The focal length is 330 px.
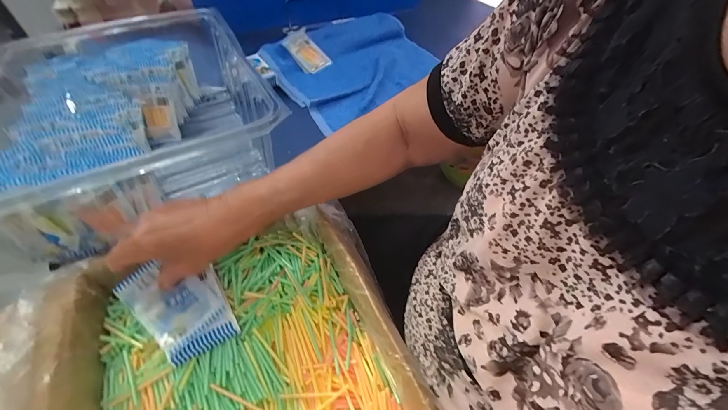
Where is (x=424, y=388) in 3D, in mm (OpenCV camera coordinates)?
(49, 147, 264)

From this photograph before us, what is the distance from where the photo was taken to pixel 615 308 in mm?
169

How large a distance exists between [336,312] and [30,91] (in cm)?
61.1

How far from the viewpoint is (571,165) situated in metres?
0.180

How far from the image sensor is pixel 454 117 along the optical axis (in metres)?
0.294

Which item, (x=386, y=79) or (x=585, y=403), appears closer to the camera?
(x=585, y=403)

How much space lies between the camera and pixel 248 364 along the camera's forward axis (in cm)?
34.8

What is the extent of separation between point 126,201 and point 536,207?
43.9 centimetres

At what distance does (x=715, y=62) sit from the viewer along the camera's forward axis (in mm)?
126

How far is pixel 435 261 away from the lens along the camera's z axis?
34.6cm

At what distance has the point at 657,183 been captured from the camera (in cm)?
14.3

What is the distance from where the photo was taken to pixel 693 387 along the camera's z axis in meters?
0.139

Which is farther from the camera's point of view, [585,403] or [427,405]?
[427,405]

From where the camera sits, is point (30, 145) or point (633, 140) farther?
point (30, 145)

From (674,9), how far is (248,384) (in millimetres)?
418

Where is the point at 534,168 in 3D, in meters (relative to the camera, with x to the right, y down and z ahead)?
(0.106, -0.023, 0.205)

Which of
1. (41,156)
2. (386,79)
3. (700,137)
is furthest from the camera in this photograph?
(386,79)

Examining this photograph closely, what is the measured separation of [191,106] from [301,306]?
484mm

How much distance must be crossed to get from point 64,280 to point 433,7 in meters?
1.090

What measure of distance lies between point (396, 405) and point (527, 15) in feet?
1.110

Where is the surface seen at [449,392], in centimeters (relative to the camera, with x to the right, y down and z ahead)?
(6.9, 15.1, 26.6)

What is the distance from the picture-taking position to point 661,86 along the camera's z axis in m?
0.140

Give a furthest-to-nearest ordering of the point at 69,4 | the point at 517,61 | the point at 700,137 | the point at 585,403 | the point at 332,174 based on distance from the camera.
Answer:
the point at 69,4, the point at 332,174, the point at 517,61, the point at 585,403, the point at 700,137
